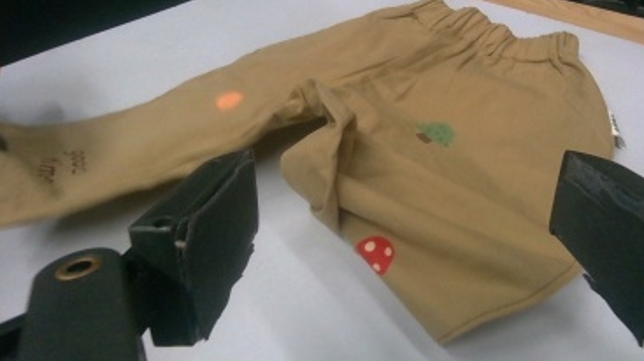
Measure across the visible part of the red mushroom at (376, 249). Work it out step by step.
True size ≈ 1.8 cm
Edges: (365, 238), (390, 263)
Size in the image = √((390 − 365)² + (263 − 238)²) = 35 px
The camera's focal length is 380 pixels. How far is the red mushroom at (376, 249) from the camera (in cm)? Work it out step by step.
Depth = focal length × true size ÷ size in the image = 380 × 1.8 ÷ 35 = 19.5 cm
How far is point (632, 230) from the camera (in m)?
0.070
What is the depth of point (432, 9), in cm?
41.2
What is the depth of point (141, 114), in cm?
33.5
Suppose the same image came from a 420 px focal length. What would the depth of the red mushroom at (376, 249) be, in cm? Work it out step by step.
Depth = focal length × true size ÷ size in the image = 420 × 1.8 ÷ 35 = 21.6 cm
